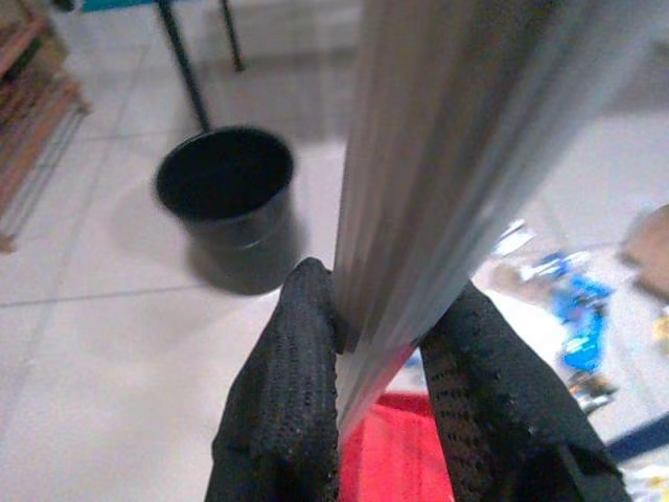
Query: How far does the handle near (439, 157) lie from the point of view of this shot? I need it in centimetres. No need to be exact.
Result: 6 cm
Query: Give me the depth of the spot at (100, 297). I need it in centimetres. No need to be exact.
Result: 86 cm
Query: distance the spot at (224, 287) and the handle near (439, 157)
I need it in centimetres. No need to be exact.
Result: 84 cm
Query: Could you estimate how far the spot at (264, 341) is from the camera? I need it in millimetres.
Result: 69 mm
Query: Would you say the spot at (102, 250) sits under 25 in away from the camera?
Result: no
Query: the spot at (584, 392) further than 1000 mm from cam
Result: no
